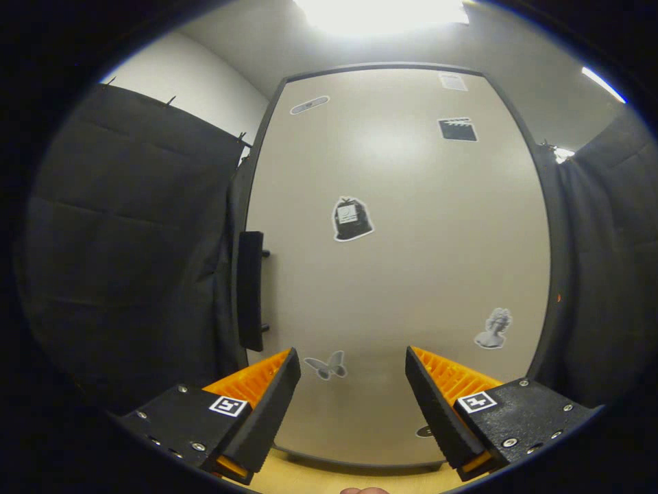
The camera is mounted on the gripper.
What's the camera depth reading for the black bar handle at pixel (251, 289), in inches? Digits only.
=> 8.1
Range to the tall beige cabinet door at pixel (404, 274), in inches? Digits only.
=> 7.5
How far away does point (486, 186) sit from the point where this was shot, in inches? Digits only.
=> 6.7
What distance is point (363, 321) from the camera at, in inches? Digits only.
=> 7.7
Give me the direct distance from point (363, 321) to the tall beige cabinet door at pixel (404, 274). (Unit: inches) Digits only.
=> 2.5
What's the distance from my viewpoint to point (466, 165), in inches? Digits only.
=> 7.1
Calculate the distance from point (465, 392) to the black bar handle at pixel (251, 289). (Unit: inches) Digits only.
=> 7.9
